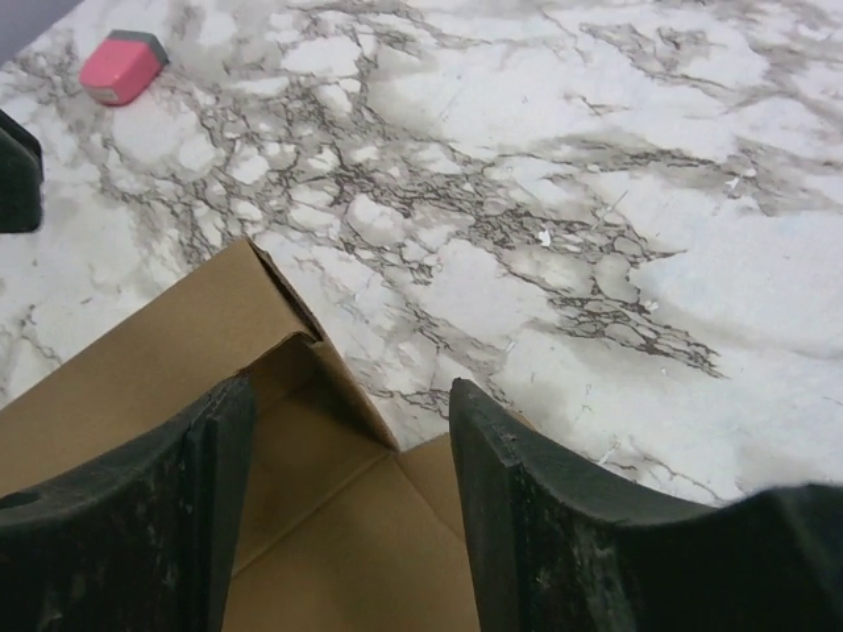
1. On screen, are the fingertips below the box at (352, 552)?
No
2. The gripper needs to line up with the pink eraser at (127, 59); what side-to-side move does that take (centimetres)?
Left: 15.7 cm
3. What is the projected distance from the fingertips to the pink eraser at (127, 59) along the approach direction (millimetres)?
298 mm
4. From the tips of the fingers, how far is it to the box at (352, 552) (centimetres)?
9.3 cm
